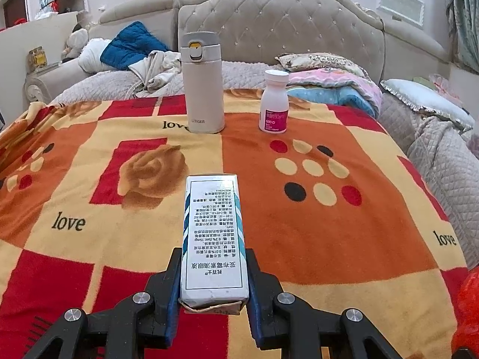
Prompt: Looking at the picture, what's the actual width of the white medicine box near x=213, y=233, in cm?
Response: 2.8

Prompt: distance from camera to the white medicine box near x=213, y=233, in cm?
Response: 10.6

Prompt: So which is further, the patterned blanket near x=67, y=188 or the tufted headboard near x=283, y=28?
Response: tufted headboard

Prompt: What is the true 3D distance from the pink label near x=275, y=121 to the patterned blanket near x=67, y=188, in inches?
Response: 13.8

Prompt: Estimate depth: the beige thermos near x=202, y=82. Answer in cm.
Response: 32.1

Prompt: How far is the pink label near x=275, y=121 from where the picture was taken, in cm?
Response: 36.1

